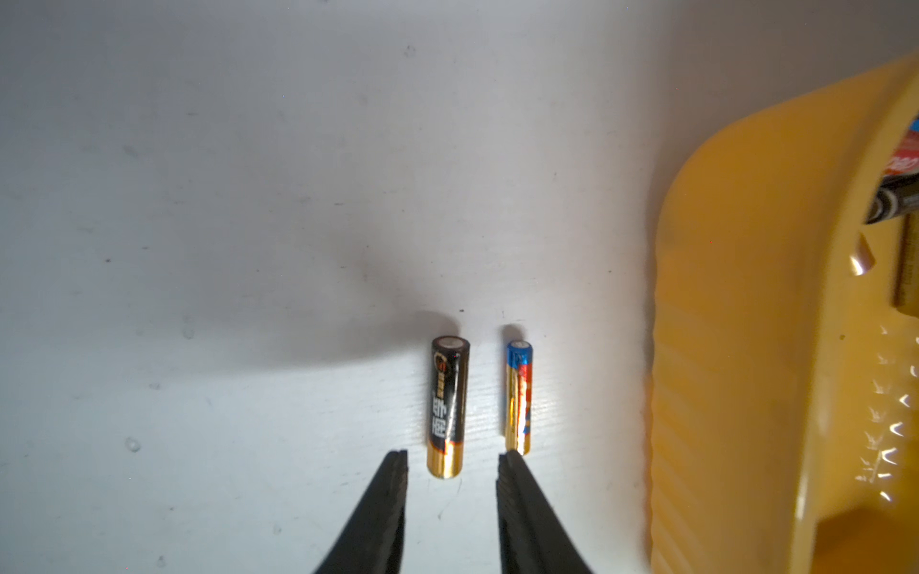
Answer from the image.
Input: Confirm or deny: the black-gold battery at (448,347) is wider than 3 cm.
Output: no
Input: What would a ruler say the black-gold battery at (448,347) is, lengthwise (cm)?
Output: approximately 5.0 cm
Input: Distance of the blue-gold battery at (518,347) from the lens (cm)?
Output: approximately 12.1 cm
